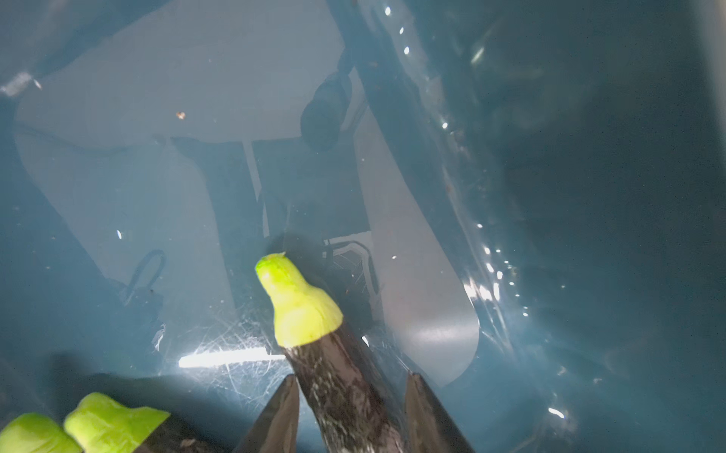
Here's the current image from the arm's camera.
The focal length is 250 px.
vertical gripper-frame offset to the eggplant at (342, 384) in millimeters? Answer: Up 4 millimeters
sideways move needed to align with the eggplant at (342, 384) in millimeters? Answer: Left 4 millimeters
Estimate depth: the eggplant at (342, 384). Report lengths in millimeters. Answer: 91 millimeters
